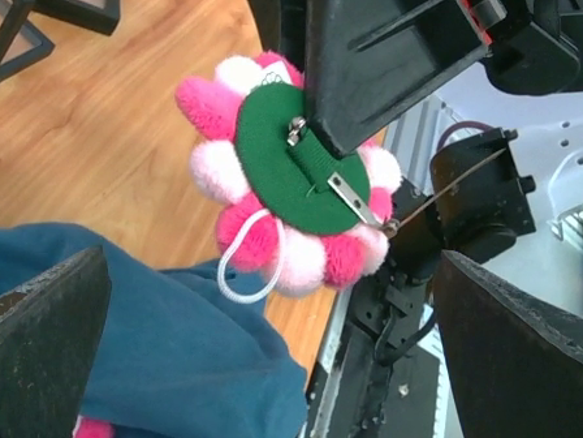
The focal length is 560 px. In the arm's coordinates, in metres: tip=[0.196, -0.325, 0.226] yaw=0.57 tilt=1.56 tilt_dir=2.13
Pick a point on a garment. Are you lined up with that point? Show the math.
Garment: pixel (195, 386)
Where the gripper would land if it went straight down: (271, 261)
Offset right in the image ≈ 0.016 m, after correcting for the viewing angle (in raw pixels, the point is left of the landing spot)
Offset up in the image ≈ -0.008 m
Image right, in the arm's axes = (cos(yaw), sin(yaw)) = (cos(0.57), sin(0.57)) = (0.842, 0.540)
Image up, in the arm's axes = (-sin(yaw), cos(yaw)) = (-0.540, 0.842)
Move = offset right · image right + offset up · image up = 0.016 · (0.842, 0.540) + (-0.008) · (-0.540, 0.842) = (0.018, 0.002) m
Goal = tip + move = (0.196, -0.325) + (0.018, 0.002) = (0.214, -0.323) m
Distance to move = √(0.018² + 0.002²) = 0.018 m
Lined up (within 0.02 m)? 0.018 < 0.02, so yes
